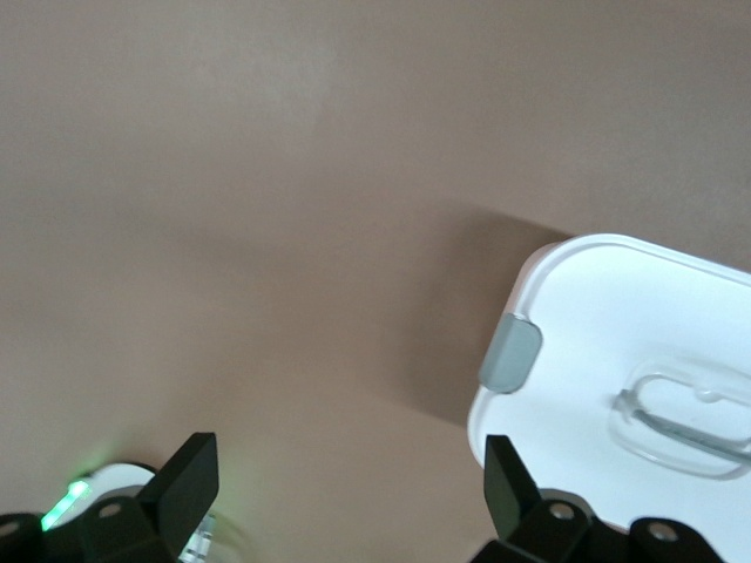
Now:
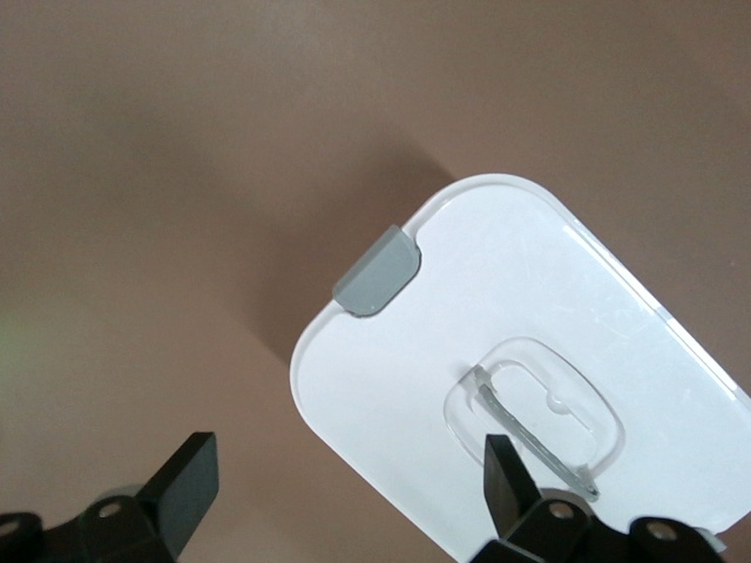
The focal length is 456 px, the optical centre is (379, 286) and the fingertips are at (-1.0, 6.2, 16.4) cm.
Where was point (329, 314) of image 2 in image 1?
[485, 399]
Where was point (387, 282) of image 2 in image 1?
[522, 360]
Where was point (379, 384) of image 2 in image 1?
[547, 434]
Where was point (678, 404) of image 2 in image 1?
out of view
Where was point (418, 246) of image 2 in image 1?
[534, 324]
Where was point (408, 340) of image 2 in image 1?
[557, 394]
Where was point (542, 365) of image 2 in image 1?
[678, 368]
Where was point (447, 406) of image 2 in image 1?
[610, 430]
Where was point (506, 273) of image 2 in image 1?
[617, 314]
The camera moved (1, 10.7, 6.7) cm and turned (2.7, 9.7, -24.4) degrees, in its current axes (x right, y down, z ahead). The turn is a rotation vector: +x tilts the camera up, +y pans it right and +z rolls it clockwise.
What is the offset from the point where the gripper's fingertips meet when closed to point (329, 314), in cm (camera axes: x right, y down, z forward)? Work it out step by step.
Match in image 1: (485, 399)
Lens distortion: small
With the camera's turn undone = (485, 399) rotated by (-2.7, -9.7, 24.4) degrees = (349, 437)
Disparity in y = 437 − 314 = 123 px
Pixels from centre = 437 − 286 = 151 px
Depth = (focal length × move down − pixels from centre × move ahead) ÷ disparity = (456 × 10.7 − 151 × 6.7) ÷ 123 = (4879.2 − 1011.7) ÷ 123 = 3867.5 ÷ 123 = 31.4 cm
Right of the camera = (x − centre x) × depth ÷ focal length = (329 − 379) × 31.4 ÷ 456 = -3.4 cm
Down from the camera = (y − centre y) × depth ÷ focal length = (314 − 286) × 31.4 ÷ 456 = 1.9 cm
Offset = (right, down, depth) − fingertips = (-3.4, 1.9, 31.4) − (-1.0, 6.2, 16.4) = (-2.4, -4.3, 15.0) cm
If I closed now, would that point be between the fingertips? no
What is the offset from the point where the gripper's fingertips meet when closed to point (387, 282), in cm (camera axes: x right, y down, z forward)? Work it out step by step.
Match in image 1: (522, 360)
Lens distortion: small
With the camera's turn undone = (522, 360) rotated by (-2.7, -9.7, 24.4) degrees = (398, 415)
Disparity in y = 415 − 282 = 133 px
Pixels from centre = 415 − 286 = 129 px
Depth = (focal length × move down − pixels from centre × move ahead) ÷ disparity = (456 × 10.7 − 129 × 6.7) ÷ 133 = (4879.2 − 864.3) ÷ 133 = 4014.9 ÷ 133 = 30.2 cm
Right of the camera = (x − centre x) × depth ÷ focal length = (387 − 379) × 30.2 ÷ 456 = 0.5 cm
Down from the camera = (y − centre y) × depth ÷ focal length = (282 − 286) × 30.2 ÷ 456 = -0.3 cm
Offset = (right, down, depth) − fingertips = (0.5, -0.3, 30.2) − (-1.0, 6.2, 16.4) = (1.5, -6.5, 13.8) cm
If I closed now, would that point be between the fingertips? no
